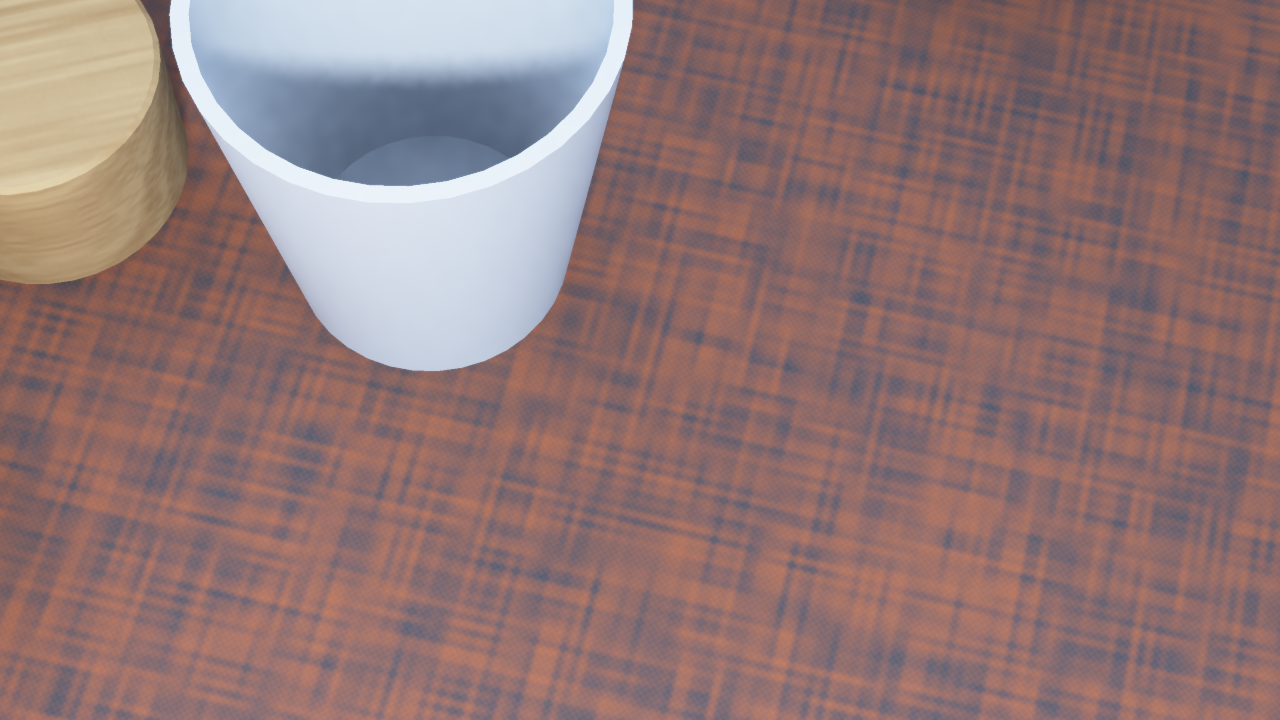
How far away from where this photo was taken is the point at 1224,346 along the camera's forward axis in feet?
1.469

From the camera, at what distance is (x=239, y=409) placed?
1.438ft

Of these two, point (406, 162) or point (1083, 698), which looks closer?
point (1083, 698)

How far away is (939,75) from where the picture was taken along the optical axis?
47.4 centimetres

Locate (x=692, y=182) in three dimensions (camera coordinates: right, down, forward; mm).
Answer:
(10, -35, 462)

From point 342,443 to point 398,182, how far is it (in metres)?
0.054

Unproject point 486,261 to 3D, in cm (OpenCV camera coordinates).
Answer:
(-2.6, -1.6, 39.6)

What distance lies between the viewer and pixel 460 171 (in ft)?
1.500

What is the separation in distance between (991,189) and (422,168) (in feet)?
0.363

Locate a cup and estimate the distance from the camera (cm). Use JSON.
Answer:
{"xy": [412, 128], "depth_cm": 45.8}

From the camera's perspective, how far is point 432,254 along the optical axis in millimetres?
386

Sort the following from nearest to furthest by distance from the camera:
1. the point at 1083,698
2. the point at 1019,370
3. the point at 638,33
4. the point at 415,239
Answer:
the point at 415,239
the point at 1083,698
the point at 1019,370
the point at 638,33

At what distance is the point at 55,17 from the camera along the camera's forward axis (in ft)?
1.423

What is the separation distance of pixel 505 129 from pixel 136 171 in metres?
0.070

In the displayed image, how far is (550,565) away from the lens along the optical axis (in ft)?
1.397

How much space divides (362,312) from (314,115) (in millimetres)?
45

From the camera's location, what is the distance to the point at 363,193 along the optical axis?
365 millimetres
